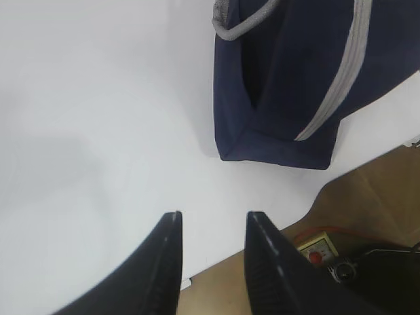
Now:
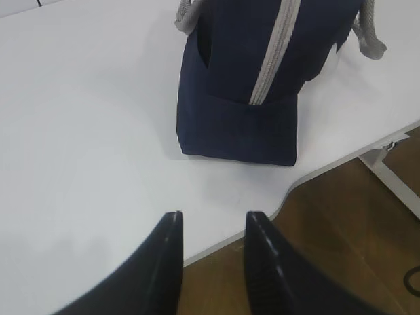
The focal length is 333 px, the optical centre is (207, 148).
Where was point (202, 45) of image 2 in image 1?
[249, 77]
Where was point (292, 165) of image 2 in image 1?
[325, 168]
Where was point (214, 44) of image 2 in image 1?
[267, 96]
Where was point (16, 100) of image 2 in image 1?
[43, 82]
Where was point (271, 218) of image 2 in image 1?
[303, 220]
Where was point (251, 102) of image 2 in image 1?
[296, 139]
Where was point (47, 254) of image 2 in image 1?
[108, 250]
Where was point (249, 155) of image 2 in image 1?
[286, 163]
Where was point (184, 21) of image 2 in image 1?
[225, 32]
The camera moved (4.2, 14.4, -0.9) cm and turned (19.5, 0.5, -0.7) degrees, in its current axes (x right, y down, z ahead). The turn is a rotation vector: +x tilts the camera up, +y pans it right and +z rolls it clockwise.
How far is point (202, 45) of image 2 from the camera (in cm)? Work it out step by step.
Match in image 1: (249, 77)
Lens distortion: small
Without the rotation = (249, 77) rotated by (-19.5, -0.5, 0.7) degrees = (246, 192)
Shift in y = 192 - 45 = 147 px
Pixels from centre = 192 - 148 = 44 px
Depth = (focal length * move down - pixels from centre * move ahead) / shift = (333 * 14.4 - 44 * (-0.9)) / 147 = (4795.2 - (-39.6)) / 147 = 4834.8 / 147 = 32.9 cm
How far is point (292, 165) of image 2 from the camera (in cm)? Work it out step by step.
Match in image 1: (325, 168)
Lens distortion: small
Without the rotation = (325, 168) rotated by (-19.5, -0.5, 0.7) degrees = (331, 290)
Shift in y = 290 - 165 = 125 px
Pixels from centre = 290 - 148 = 142 px
Depth = (focal length * move down - pixels from centre * move ahead) / shift = (333 * 14.4 - 142 * (-0.9)) / 125 = (4795.2 - (-127.8)) / 125 = 4923 / 125 = 39.4 cm
